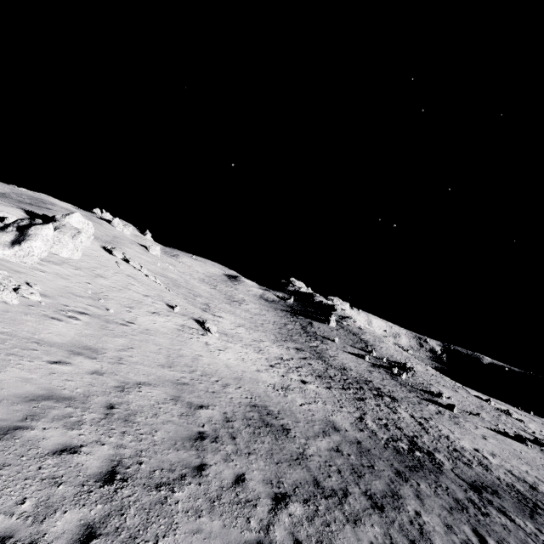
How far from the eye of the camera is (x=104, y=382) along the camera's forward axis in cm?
898

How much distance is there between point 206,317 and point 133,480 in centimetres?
2457

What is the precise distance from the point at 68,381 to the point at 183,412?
3.76 meters

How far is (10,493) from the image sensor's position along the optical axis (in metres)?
4.16

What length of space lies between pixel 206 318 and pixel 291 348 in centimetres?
1530

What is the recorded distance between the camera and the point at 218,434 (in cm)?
927

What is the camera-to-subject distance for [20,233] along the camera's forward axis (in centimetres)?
1488

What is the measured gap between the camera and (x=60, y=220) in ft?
63.7

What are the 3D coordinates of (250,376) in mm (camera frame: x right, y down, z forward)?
(-1470, 7122, 18453)

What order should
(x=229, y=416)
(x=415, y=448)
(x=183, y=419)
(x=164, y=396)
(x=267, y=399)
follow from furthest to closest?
(x=415, y=448) → (x=267, y=399) → (x=229, y=416) → (x=164, y=396) → (x=183, y=419)

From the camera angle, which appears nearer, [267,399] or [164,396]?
[164,396]

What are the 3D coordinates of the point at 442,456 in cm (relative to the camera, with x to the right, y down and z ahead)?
(1120, 1215, 1788)

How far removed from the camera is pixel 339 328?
77500mm

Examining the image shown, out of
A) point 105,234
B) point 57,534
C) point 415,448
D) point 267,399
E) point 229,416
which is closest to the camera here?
point 57,534

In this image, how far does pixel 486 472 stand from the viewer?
18.2 meters

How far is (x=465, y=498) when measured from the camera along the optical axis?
12.4 meters

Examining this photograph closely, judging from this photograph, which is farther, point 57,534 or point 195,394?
point 195,394

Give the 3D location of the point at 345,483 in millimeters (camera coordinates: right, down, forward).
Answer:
(2600, 7468, 9617)

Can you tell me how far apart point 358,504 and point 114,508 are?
287 inches

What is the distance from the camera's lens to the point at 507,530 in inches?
419

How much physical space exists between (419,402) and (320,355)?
14283mm

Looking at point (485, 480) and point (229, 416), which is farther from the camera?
point (485, 480)

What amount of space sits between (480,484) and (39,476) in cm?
2097
